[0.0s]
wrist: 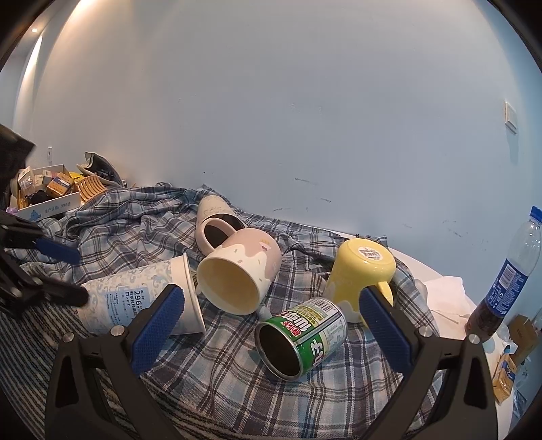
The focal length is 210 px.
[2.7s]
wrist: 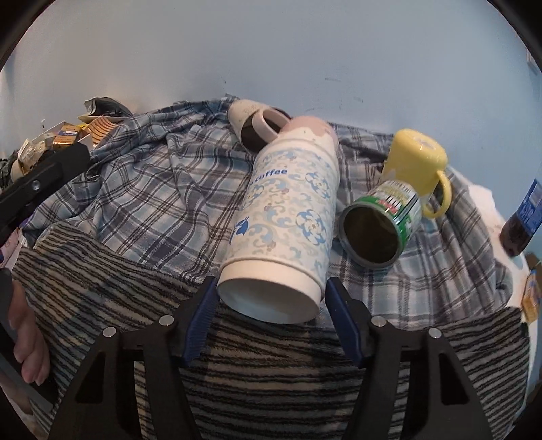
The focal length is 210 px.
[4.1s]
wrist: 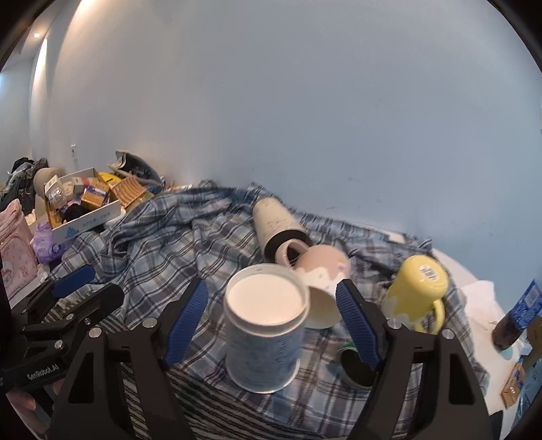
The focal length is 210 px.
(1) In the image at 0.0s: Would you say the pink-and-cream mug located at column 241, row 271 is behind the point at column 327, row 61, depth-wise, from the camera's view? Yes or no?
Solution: No
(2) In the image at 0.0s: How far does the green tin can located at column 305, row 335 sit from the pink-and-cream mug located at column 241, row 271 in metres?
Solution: About 0.096 m.
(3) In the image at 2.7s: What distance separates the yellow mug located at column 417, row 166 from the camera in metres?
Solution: It's about 0.197 m away.
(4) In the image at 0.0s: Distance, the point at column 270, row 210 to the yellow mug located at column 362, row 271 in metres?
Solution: Close to 0.352 m.
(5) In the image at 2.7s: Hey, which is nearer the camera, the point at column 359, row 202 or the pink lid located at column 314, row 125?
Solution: It looks like the point at column 359, row 202 is nearer.
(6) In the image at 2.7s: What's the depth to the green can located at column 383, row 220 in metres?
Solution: Looks like 0.146 m.
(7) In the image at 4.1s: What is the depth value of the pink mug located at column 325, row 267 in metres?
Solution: The pink mug located at column 325, row 267 sits about 0.244 m away.
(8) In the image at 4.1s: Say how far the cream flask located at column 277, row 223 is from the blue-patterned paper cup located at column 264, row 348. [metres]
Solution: Roughly 0.223 m in a straight line.
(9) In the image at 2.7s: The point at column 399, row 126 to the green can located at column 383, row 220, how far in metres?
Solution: Roughly 0.442 m.
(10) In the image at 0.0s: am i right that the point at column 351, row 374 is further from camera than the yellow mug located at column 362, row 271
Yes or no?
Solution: No
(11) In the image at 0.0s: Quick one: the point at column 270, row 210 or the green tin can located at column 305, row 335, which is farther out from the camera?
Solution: I think the point at column 270, row 210.
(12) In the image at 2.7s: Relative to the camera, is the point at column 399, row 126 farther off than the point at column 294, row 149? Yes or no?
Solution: Yes
